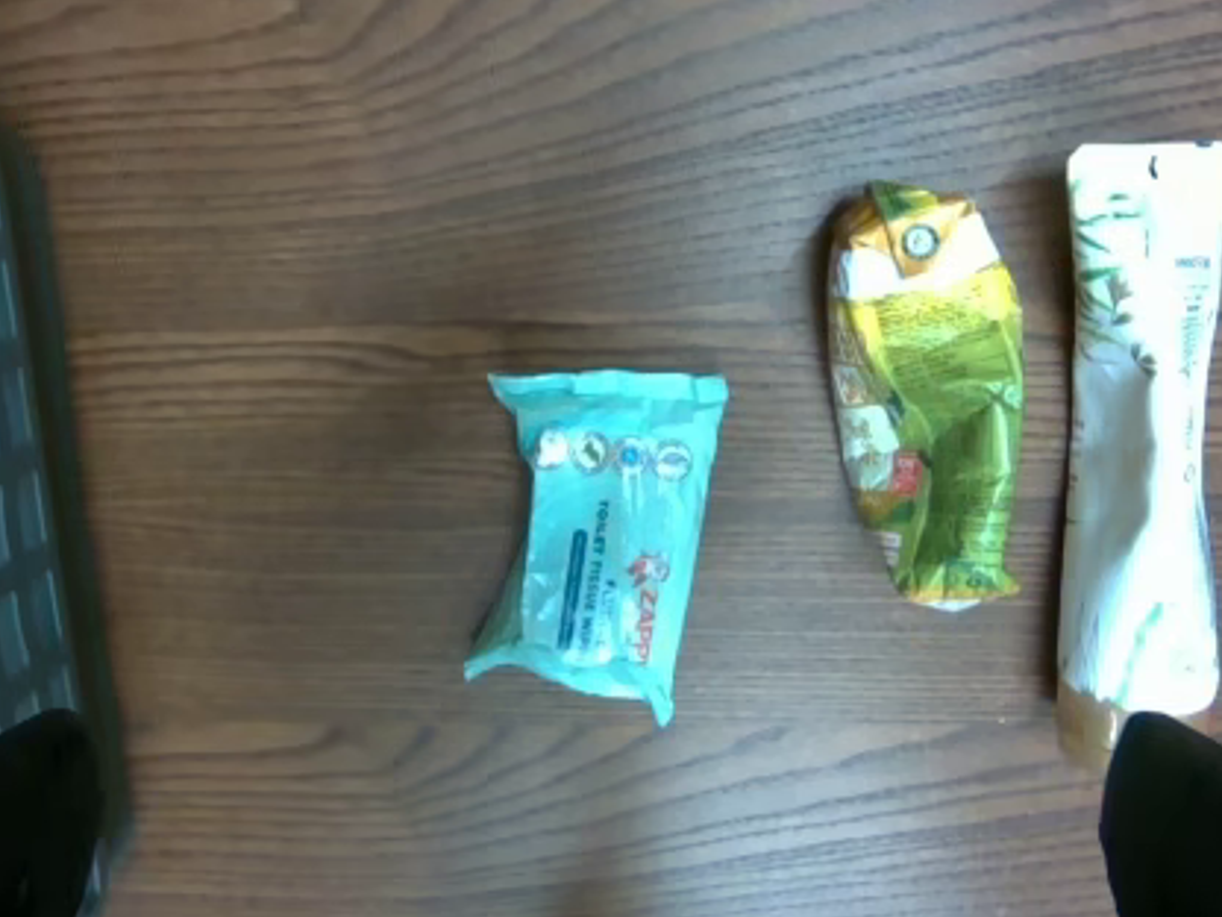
If a gradient fades the image to black at its bottom edge, which of the white tube or the green packet at (923,298) would be dimmed more? Answer in JSON.
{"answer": "the white tube"}

If a person described the white tube as being to the left of the teal packet at (618,427) here, did they get it right? Answer in JSON.
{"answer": "no"}

If the white tube were slid straight toward the green packet at (923,298), would it move right or left across the image? Answer in JSON.
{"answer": "left"}

Using pixel coordinates with the origin at the top-left corner, does the green packet at (923,298) have a larger x value than the teal packet at (618,427)? Answer in JSON.
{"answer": "yes"}

